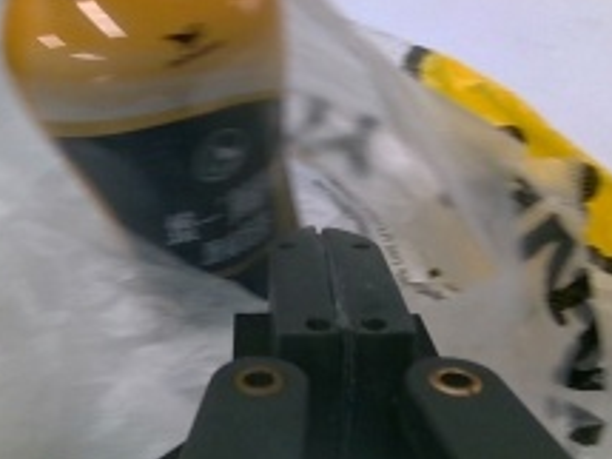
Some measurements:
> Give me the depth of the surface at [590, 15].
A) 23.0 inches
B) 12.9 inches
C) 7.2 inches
B) 12.9 inches
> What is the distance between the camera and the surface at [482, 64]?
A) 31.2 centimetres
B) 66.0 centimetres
A) 31.2 centimetres
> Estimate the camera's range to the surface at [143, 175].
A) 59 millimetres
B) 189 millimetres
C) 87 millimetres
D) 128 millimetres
D) 128 millimetres
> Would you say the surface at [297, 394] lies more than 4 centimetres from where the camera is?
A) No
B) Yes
B) Yes
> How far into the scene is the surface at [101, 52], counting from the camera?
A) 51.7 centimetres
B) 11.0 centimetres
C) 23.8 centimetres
B) 11.0 centimetres
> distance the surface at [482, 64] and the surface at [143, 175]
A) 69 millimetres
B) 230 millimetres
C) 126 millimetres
B) 230 millimetres
